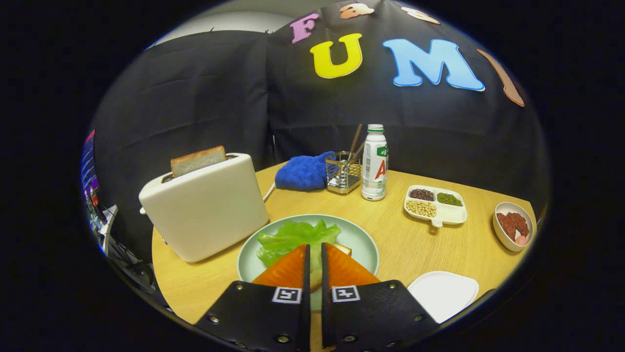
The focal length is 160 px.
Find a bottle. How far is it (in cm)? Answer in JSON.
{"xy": [374, 164], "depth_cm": 34.2}
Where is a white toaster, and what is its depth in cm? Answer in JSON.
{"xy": [205, 208], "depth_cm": 20.6}
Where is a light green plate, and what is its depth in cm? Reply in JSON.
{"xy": [363, 244], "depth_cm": 21.8}
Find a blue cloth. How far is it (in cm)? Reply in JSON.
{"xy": [303, 171], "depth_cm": 47.8}
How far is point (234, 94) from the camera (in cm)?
79.0
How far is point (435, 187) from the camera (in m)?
0.40
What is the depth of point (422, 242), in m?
0.22
